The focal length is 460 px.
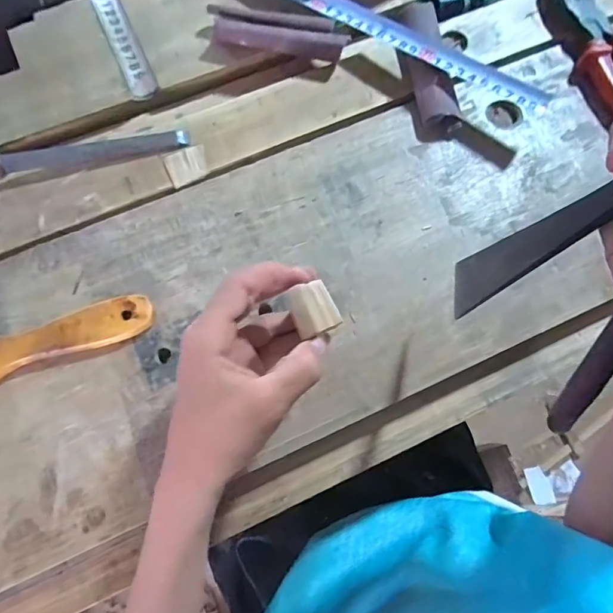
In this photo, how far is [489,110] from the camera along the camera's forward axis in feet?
1.20

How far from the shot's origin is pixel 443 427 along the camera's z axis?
0.31 meters

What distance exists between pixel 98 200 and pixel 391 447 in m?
0.27

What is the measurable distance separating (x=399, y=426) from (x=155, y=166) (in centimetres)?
25.8

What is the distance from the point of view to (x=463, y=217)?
13.24 inches

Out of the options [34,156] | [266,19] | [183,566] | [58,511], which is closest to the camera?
[183,566]

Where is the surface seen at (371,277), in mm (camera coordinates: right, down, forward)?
(46, -20, 323)

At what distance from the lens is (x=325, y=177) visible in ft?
1.14

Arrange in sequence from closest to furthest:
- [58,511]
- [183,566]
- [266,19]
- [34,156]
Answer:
[183,566], [58,511], [34,156], [266,19]

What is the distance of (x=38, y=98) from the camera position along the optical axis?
0.36m

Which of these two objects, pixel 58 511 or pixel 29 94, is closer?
pixel 58 511

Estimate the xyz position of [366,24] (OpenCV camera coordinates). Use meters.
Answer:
(0.047, -0.222, 0.367)

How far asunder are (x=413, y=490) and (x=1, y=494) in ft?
1.23

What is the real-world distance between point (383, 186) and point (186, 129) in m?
0.16

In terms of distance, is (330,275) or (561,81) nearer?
(330,275)

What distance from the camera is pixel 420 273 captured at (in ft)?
1.06

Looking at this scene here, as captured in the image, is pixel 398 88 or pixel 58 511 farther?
pixel 398 88

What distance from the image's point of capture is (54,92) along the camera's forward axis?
1.200 feet

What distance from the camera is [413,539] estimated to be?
325mm

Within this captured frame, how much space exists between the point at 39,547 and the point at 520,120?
44.6 cm

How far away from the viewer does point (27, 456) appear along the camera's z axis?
0.28 meters

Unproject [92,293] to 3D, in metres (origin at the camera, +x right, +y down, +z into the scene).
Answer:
(-0.147, -0.009, 0.318)

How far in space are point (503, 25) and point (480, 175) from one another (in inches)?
5.73
